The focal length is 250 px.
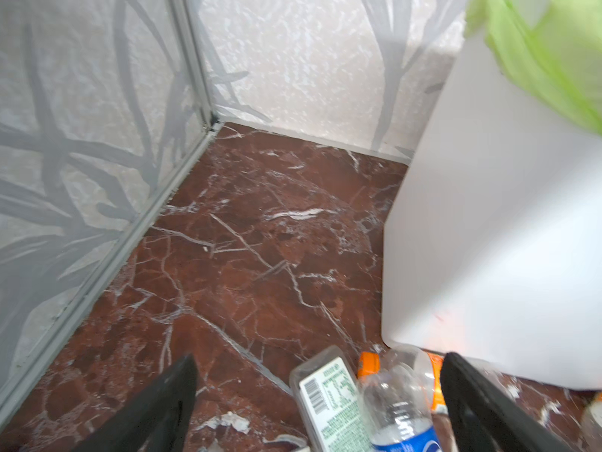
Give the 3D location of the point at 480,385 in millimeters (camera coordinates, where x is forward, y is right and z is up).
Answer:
(71, 53, -44)

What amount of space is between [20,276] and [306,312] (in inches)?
13.84

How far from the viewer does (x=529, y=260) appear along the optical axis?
13.3 cm

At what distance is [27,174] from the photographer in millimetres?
317

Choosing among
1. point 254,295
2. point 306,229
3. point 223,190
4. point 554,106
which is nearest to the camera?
point 554,106

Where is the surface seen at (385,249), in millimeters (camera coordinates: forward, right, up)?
(393, 136, -34)

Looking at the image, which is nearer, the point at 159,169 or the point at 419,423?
the point at 419,423

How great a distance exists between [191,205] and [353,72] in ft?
1.205

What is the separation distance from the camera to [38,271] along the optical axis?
350 mm

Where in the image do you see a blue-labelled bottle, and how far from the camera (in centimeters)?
(397, 407), 21.1 centimeters

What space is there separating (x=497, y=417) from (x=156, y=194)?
56.5 centimetres

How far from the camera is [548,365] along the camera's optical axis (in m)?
0.245

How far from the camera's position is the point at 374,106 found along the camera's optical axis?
499mm

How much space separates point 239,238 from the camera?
1.346ft

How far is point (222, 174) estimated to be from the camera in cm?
48.4

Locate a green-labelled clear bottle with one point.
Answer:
[331, 403]

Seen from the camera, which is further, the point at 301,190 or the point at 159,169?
the point at 159,169

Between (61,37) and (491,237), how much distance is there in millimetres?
480

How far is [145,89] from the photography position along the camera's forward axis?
0.443 meters
